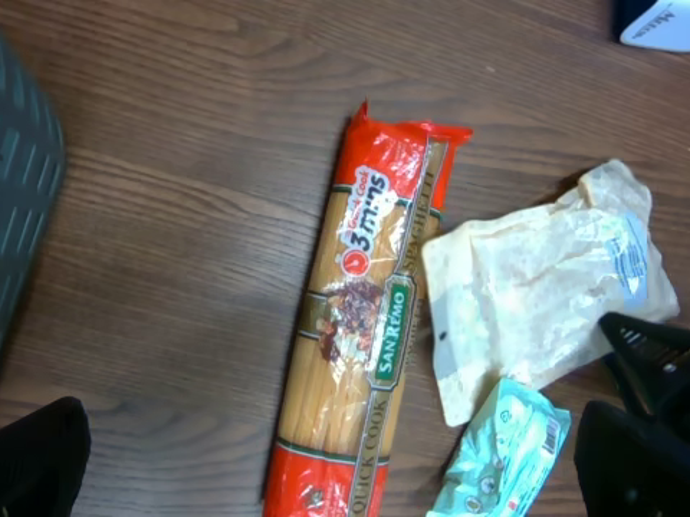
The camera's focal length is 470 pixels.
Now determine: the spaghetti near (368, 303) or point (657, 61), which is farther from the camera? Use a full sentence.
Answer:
Of the two, the spaghetti near (368, 303) and point (657, 61), the farther is point (657, 61).
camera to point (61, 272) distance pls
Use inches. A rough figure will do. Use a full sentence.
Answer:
The distance between the lens and point (61, 272) is 12 inches.
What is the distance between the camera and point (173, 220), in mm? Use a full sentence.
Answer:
The range from the camera to point (173, 220) is 327 millimeters.
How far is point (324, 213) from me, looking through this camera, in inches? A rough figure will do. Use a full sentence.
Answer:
Seen from the camera, point (324, 213) lies at a depth of 14 inches.
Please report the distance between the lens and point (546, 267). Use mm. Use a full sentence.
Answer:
The depth of point (546, 267) is 351 millimeters.
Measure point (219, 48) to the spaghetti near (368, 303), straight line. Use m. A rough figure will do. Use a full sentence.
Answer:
The straight-line distance between point (219, 48) and the spaghetti near (368, 303) is 0.21 meters.
